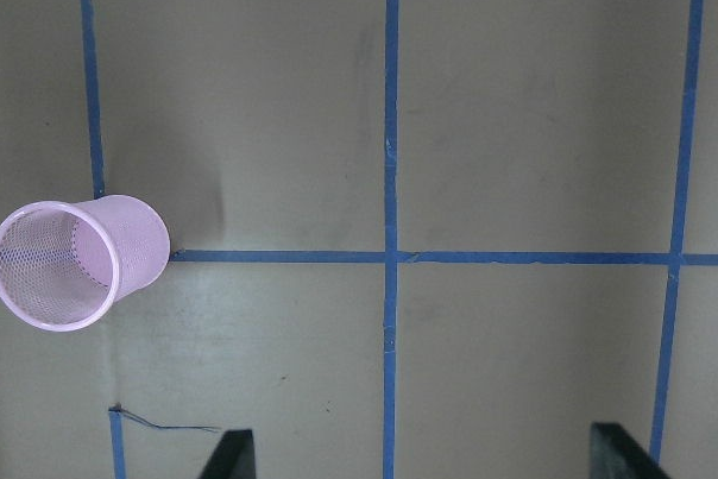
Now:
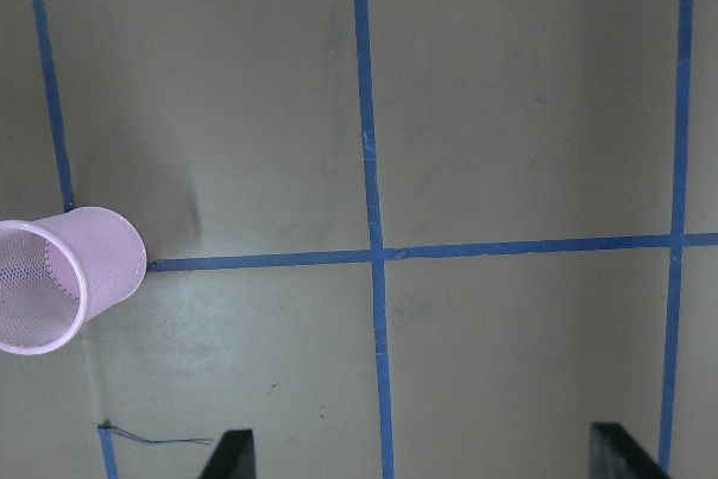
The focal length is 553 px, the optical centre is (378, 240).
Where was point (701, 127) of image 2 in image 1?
[703, 154]
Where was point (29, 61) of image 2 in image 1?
[71, 52]
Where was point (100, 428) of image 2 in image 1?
[111, 411]
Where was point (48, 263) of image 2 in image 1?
[74, 247]
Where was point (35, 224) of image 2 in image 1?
[75, 206]
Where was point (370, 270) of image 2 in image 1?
[383, 271]
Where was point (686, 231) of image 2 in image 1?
[684, 250]
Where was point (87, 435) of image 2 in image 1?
[97, 417]
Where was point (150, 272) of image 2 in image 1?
[172, 261]
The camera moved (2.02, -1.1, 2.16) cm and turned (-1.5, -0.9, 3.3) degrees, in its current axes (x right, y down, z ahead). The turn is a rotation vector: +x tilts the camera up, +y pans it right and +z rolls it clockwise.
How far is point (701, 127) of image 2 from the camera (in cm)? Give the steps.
Match in image 1: (703, 154)
Lens distortion: small
Corrected for the turn = (703, 154) rotated by (1.5, 0.9, -3.3) degrees = (710, 119)
Shift in x = 710 − 701 = 9 px, too small to triangulate
Depth ≈ 42.1 cm
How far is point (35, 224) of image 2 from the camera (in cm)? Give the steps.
Match in image 1: (75, 206)
Lens distortion: small
Corrected for the turn = (75, 206) rotated by (1.5, 0.9, -3.3) degrees = (84, 209)
Shift in x = 84 − 35 = 49 px
Pixels from centre = 84 − 378 = -294 px
Depth = (focal length × move right − pixels from centre × move ahead) ÷ shift = (553 × 2.02 − (-294) × 2.16) ÷ 49 = (1117.06 − (-635.04)) ÷ 49 = 1752.1 ÷ 49 = 35.8 cm
